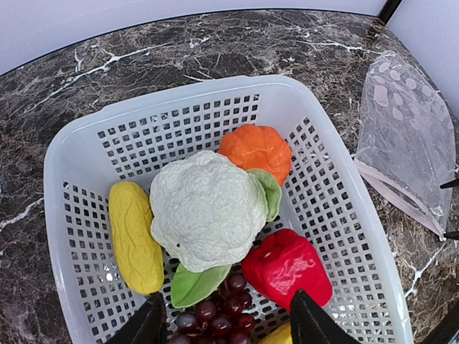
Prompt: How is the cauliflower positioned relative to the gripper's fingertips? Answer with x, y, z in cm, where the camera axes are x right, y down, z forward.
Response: (-1.3, -2.8, 9.1)

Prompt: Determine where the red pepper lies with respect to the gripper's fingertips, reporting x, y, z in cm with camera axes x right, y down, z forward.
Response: (5.1, 2.6, 10.5)

